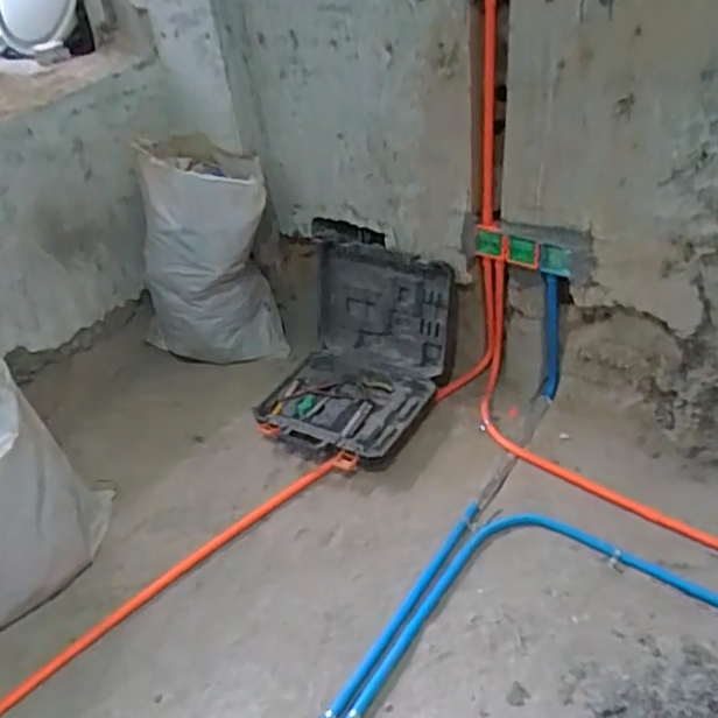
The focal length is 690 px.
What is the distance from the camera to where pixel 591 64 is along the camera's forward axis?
1.299 meters

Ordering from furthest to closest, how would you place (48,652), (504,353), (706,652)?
(504,353), (48,652), (706,652)

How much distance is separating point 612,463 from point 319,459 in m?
0.711

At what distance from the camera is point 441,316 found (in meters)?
1.857

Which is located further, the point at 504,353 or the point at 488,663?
the point at 504,353

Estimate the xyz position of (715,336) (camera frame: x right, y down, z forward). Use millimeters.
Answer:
(763, -49, 1479)

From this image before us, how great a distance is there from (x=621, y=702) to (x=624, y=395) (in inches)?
29.38

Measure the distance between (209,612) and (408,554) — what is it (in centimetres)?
44.5

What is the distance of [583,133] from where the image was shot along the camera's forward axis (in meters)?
1.409

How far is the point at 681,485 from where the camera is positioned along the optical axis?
1.588m

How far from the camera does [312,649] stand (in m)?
1.393

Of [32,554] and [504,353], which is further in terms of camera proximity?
[504,353]

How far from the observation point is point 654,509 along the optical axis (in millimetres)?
1558

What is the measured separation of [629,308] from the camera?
5.113ft

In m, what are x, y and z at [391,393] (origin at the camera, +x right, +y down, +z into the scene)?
(0.087, 0.093, 1.874)

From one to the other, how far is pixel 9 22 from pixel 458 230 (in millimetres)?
1188

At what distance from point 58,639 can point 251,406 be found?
2.265 feet

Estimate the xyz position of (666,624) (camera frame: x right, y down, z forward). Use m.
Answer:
(0.605, 0.522, 1.359)

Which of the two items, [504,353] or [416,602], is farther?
[504,353]

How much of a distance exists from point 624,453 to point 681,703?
1.960 feet

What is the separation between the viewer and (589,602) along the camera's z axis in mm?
1424

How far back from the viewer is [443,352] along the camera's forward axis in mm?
1906

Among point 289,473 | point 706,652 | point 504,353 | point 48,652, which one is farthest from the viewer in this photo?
point 504,353
